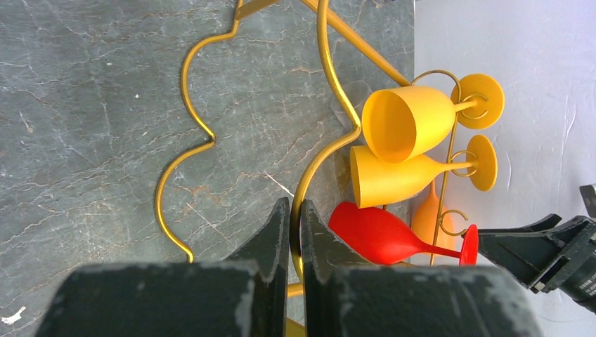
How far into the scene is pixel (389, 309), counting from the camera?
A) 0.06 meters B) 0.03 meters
B

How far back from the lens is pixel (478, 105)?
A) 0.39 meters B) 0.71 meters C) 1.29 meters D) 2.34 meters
A

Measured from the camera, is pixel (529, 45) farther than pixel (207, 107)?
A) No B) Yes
B

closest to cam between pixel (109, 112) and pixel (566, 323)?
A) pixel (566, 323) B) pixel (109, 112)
B

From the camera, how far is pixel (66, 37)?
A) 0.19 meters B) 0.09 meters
A

